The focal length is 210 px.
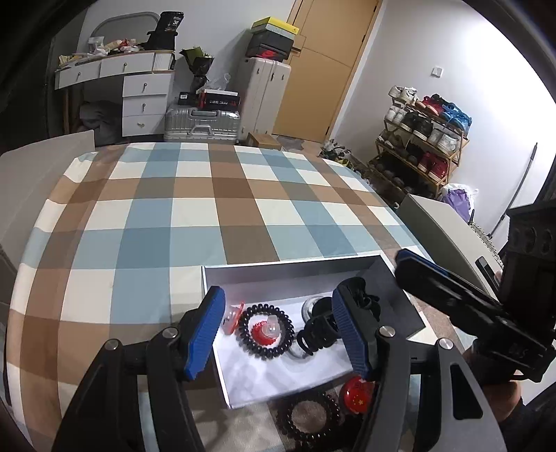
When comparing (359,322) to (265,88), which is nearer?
(359,322)

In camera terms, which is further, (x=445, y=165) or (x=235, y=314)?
(x=445, y=165)

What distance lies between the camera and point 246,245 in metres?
0.259

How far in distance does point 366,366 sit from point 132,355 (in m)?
0.089

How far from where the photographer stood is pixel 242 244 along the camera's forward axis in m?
0.258

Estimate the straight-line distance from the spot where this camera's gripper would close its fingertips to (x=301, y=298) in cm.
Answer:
9.5

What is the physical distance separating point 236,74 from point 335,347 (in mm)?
1972

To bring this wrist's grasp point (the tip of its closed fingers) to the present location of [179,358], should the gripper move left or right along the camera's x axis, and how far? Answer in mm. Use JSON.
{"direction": "left", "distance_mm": 36}

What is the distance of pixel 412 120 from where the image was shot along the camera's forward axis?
1.100m

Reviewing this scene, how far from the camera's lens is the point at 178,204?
0.276 meters

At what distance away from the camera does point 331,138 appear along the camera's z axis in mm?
2295

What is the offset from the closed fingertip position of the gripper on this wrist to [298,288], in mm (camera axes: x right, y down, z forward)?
(20, 14, 73)

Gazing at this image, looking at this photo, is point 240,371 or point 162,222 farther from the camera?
point 162,222

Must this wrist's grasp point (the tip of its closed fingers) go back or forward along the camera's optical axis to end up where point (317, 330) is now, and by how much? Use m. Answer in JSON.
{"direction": "forward", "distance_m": 0.029}

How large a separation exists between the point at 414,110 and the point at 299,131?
1302 mm

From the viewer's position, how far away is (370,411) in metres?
0.042

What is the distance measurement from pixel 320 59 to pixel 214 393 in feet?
7.928

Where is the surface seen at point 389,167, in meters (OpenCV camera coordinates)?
(0.880, -0.561, 1.481)

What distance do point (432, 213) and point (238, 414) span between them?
1.834ft

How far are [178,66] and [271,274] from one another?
6.230 feet

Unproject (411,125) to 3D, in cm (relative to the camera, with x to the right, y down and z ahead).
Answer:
(92.2, -77.5, 111.9)

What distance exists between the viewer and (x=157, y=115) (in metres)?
1.127

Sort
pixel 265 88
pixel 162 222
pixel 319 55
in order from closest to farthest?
1. pixel 162 222
2. pixel 265 88
3. pixel 319 55

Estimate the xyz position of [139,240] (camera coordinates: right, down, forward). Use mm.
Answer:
(-162, 3, 213)

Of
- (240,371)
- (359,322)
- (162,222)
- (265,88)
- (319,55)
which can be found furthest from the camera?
(319,55)

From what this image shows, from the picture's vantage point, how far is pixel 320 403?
14.3 centimetres

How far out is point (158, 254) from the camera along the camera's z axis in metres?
0.210
